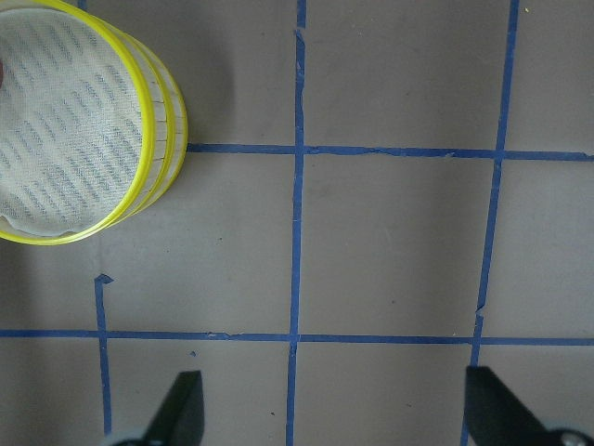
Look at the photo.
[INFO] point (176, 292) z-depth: 539 mm
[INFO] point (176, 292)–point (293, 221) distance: 172 mm
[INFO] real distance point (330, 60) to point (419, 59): 100 mm
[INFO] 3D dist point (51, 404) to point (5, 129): 368 mm
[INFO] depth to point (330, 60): 485 mm
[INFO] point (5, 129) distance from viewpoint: 415 mm
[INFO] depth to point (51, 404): 569 mm
